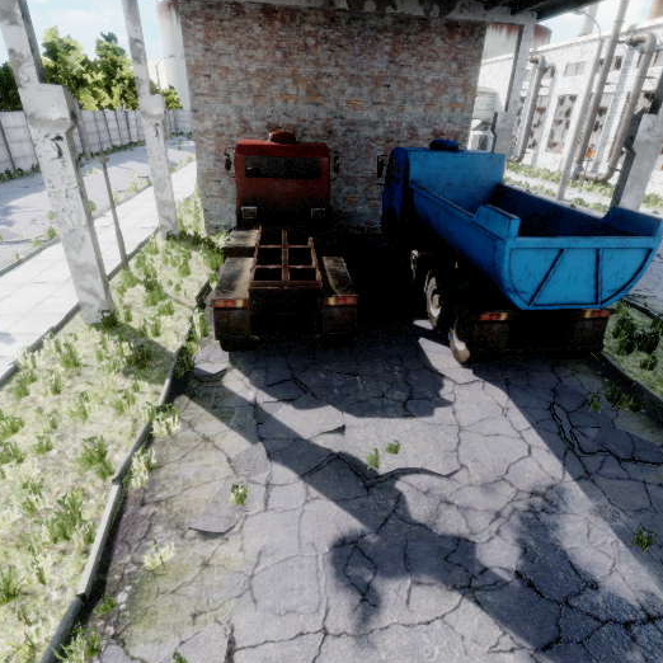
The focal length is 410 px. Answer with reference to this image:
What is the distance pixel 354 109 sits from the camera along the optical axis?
49.2 ft

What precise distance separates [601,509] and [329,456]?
150 inches

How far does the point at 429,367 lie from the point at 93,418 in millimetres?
6193

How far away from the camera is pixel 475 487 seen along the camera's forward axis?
576 centimetres

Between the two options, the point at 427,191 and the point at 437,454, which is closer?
the point at 437,454

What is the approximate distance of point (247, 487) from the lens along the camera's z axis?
5.45m

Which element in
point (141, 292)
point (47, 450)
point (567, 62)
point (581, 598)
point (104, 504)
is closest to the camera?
point (581, 598)

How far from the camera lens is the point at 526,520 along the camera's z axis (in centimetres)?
531

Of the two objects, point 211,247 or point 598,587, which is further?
point 211,247

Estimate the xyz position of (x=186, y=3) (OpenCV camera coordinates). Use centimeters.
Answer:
(-468, -1064, 1305)

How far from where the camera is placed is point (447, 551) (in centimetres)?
493

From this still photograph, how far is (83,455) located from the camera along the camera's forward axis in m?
5.81

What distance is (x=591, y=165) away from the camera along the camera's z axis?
34250 millimetres

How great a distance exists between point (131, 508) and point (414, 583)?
3642 millimetres

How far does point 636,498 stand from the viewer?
562 centimetres

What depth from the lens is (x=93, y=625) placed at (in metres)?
4.24

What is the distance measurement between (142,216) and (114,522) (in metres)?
16.7

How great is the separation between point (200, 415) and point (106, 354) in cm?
281

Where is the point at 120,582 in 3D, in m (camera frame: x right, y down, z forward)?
(-2.29, 2.73, 4.61)

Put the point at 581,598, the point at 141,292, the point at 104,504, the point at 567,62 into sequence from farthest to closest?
the point at 567,62 → the point at 141,292 → the point at 104,504 → the point at 581,598

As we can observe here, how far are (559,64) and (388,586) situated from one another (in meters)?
48.7

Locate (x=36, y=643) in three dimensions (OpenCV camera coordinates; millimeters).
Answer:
(-2823, 2987, 4106)
